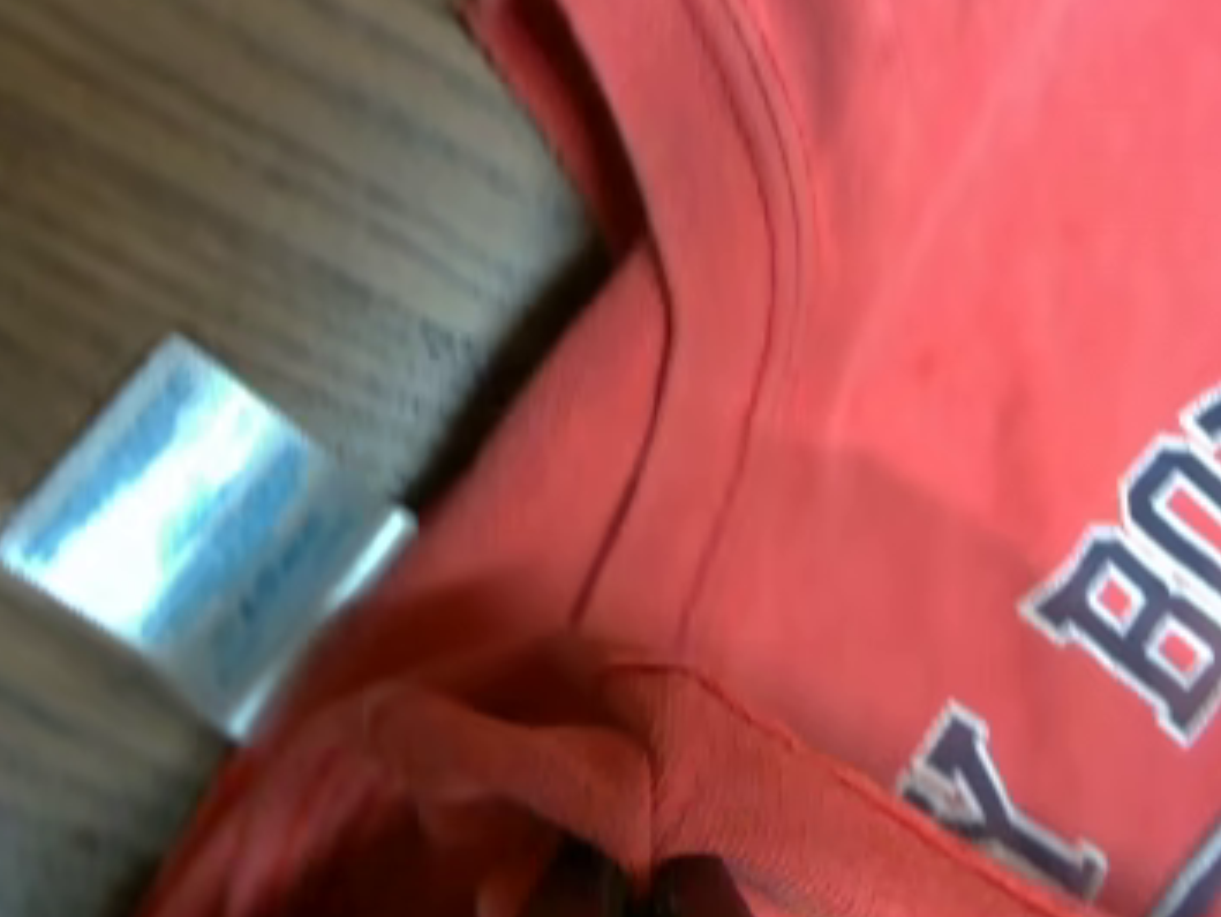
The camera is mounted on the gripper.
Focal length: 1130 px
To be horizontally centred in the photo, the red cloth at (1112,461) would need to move left.
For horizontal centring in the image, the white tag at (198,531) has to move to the right.
